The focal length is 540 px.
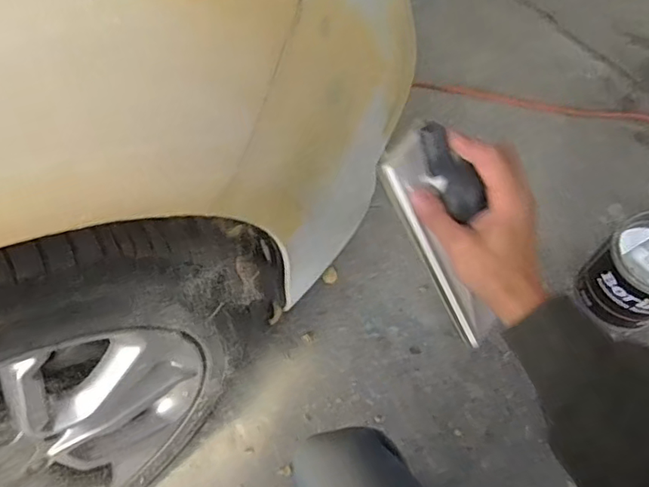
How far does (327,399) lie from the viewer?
0.912 meters

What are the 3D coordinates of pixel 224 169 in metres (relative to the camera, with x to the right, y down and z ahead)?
(-0.075, -0.054, 0.411)

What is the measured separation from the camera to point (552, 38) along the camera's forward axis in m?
1.233

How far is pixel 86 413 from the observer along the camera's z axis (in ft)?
1.817

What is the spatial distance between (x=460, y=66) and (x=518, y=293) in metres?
1.093

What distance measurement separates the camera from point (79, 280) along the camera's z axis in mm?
419

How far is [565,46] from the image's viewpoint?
1.238 metres

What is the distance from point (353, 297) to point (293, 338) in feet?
0.449

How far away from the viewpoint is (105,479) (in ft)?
2.475

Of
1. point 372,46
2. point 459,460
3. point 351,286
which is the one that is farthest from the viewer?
point 351,286

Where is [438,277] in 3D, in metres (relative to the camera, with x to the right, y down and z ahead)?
(0.100, 0.031, 0.477)

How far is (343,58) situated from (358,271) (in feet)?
1.861

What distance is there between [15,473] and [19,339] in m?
0.312

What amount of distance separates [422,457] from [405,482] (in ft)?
1.003

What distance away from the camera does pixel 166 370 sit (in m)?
0.661

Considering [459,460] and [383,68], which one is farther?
[459,460]

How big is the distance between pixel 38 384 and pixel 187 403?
28.6 cm

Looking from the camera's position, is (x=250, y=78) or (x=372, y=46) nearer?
(x=250, y=78)

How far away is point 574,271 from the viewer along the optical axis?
1028 millimetres

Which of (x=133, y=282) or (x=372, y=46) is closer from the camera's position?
(x=133, y=282)

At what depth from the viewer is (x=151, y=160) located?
0.359 m

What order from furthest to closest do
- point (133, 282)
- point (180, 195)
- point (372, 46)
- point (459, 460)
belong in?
point (459, 460), point (372, 46), point (133, 282), point (180, 195)

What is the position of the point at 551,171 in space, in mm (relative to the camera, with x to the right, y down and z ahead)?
(451, -140, 1108)
